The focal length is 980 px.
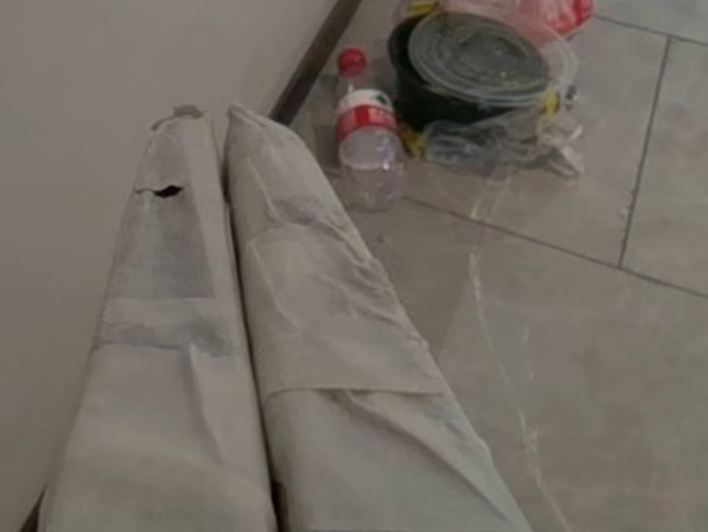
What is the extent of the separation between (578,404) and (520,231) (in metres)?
0.201

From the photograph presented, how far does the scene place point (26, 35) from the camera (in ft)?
1.557

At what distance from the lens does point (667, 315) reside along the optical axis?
1.012m

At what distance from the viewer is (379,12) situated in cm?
127.7

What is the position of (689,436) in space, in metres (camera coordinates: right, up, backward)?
(0.273, -0.141, -0.927)

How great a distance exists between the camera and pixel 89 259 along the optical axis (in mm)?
674

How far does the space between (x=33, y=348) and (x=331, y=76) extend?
63.4 centimetres

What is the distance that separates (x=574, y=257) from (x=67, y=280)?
1.846 feet

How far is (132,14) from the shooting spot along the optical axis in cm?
59.7

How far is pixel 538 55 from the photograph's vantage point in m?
1.114

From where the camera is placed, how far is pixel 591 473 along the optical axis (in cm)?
88.6

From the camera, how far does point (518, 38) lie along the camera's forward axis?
3.708ft

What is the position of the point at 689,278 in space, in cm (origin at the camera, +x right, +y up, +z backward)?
(31.2, -1.0, -104.5)

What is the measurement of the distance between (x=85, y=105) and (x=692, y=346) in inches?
25.19

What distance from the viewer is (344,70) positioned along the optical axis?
112.3 centimetres

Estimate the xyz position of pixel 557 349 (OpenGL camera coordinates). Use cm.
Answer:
(17.7, -7.4, -96.5)
